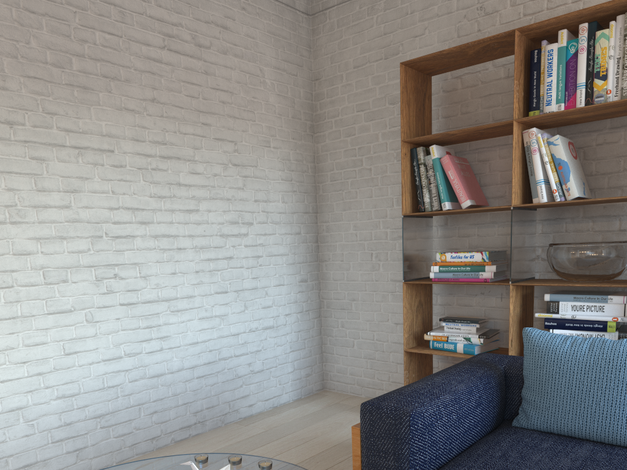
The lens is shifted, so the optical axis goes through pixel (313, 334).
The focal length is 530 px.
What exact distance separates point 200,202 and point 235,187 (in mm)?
311

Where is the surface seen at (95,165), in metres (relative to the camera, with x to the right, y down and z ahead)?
(-1.14, -0.88, 2.78)

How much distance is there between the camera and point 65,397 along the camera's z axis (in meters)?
2.76

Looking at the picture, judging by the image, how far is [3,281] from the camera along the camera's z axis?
98.2 inches

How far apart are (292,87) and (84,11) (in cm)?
153

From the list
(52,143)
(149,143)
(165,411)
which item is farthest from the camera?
(165,411)

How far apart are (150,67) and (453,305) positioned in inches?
90.7

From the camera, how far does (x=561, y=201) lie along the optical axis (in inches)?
105

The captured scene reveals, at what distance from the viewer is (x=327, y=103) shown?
3.92 metres

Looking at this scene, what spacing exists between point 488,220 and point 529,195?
1.24 ft

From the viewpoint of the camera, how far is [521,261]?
2920 mm

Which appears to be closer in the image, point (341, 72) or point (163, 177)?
point (163, 177)

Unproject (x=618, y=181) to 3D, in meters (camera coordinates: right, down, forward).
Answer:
(1.60, -0.80, 2.79)

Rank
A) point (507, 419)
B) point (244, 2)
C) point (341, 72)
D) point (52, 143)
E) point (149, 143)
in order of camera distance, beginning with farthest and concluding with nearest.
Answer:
point (341, 72)
point (244, 2)
point (149, 143)
point (52, 143)
point (507, 419)

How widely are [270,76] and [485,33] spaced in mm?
1403

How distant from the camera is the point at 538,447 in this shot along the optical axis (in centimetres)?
193

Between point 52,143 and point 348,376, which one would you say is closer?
point 52,143

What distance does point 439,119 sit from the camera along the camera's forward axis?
3.38m

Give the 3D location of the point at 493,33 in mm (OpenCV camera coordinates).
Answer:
(1042, -1741, 3085)

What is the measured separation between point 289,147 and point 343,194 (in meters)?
0.51

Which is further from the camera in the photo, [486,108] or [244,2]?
[244,2]

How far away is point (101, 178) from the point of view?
9.22ft

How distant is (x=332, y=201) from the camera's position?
159 inches
